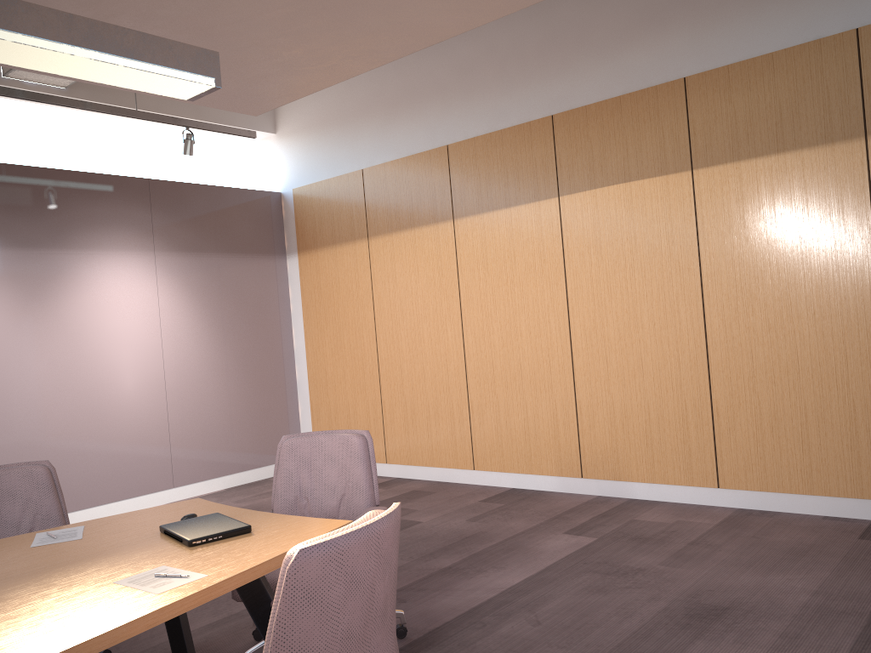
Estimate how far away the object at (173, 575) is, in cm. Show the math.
Opposite edges: (154, 574), (189, 576)
Actual span ≈ 10.3 cm
Apparent span = √((189 − 154)² + (576 − 574)²) = 35 px
Focal length ≈ 750 px
Depth = focal length × actual span ÷ apparent span = 750 × 10.3 ÷ 35 = 220.7 cm
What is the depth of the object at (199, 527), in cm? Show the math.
Opposite edges: (159, 526), (251, 529)
Actual span ≈ 33.1 cm
Apparent span = √((251 − 159)² + (529 − 526)²) = 92 px
Depth = focal length × actual span ÷ apparent span = 750 × 33.1 ÷ 92 = 269.8 cm
